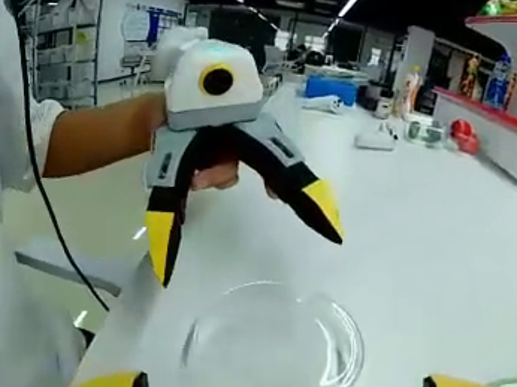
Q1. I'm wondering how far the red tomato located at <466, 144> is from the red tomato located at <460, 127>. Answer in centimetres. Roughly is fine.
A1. 5 centimetres

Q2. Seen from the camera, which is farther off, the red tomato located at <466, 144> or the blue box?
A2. the blue box

